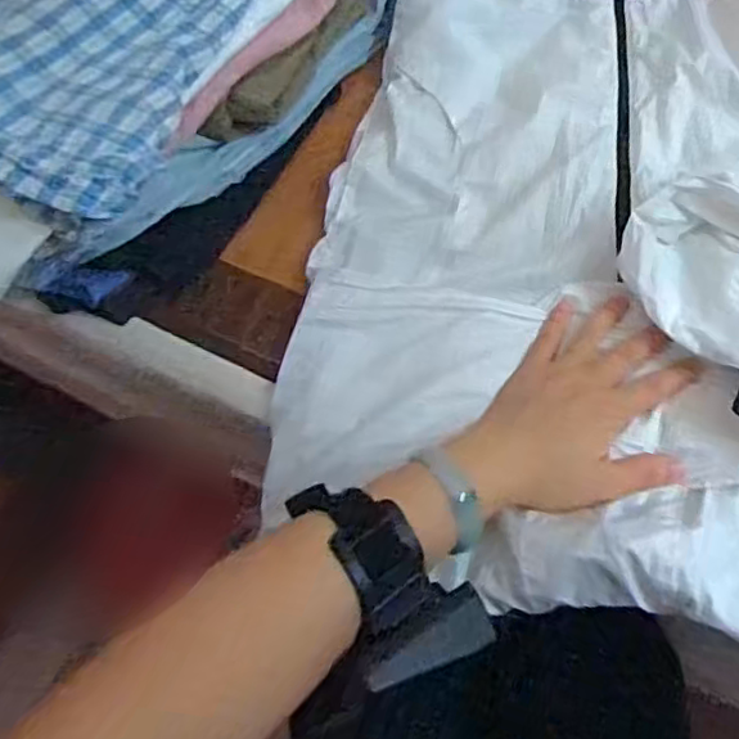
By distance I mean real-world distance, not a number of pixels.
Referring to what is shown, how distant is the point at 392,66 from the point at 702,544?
426 mm

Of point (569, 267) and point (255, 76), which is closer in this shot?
point (569, 267)

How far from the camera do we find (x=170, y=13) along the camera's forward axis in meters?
0.53

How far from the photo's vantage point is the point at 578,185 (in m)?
0.50

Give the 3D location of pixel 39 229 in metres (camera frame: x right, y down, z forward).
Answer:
(-0.195, -0.093, 0.491)

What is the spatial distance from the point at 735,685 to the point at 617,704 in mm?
80

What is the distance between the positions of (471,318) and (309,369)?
0.11m

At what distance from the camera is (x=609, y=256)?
1.583 feet

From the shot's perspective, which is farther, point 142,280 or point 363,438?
point 142,280

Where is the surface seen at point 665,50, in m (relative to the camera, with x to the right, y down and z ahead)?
(0.242, -0.262, 0.534)

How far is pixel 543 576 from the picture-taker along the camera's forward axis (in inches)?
16.33

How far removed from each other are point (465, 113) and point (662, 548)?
357mm

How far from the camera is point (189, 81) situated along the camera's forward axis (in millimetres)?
513

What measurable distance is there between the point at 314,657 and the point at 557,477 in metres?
0.15

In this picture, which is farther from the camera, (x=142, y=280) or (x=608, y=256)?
(x=142, y=280)

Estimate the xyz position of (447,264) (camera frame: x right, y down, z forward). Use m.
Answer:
(0.056, -0.076, 0.515)

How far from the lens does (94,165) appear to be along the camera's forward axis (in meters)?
0.47

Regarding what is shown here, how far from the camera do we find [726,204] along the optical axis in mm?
435

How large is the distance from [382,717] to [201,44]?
1.527 ft

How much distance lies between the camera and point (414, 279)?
514mm

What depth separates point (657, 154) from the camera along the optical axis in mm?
503
